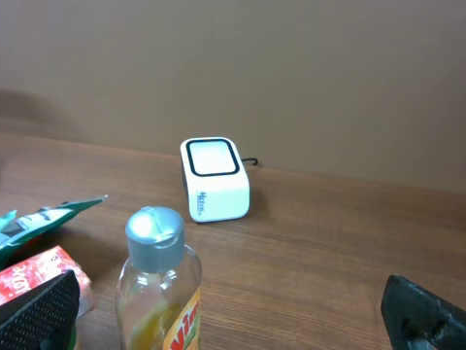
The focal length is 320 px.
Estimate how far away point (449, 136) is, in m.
0.54
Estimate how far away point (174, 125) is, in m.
0.66
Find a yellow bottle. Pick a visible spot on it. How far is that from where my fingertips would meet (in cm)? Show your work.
Where the fingertips would meet: pixel (230, 290), depth ≈ 9.5 cm
Yellow bottle: pixel (157, 293), depth ≈ 17.4 cm
Ahead = object depth - fingertip depth = 17.4 - 9.5 = 7.9 cm
Right of the fingertips ≈ -4.0 cm
Down from the fingertips ≈ 3.1 cm
Total distance = sqrt(ahead^2 + right^2 + down^2) = sqrt(7.9^2 + (-4.0)^2 + 3.1^2) = 9.4 cm
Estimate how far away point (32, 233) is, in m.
0.31
